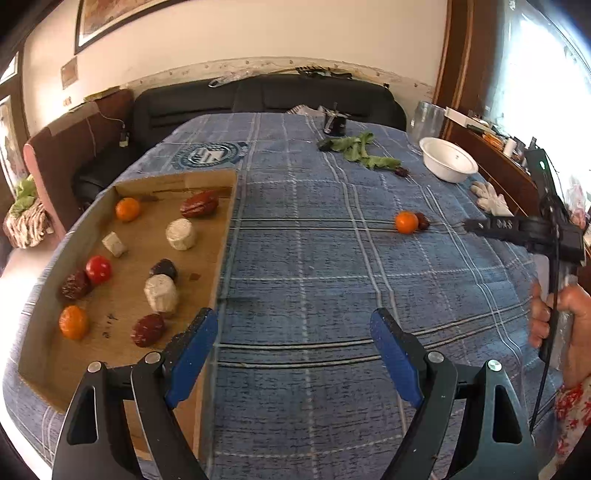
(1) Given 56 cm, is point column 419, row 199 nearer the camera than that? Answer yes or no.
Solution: yes
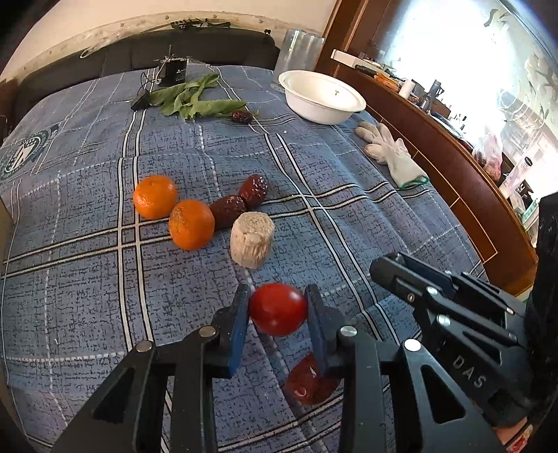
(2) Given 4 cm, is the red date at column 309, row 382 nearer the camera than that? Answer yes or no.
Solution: no
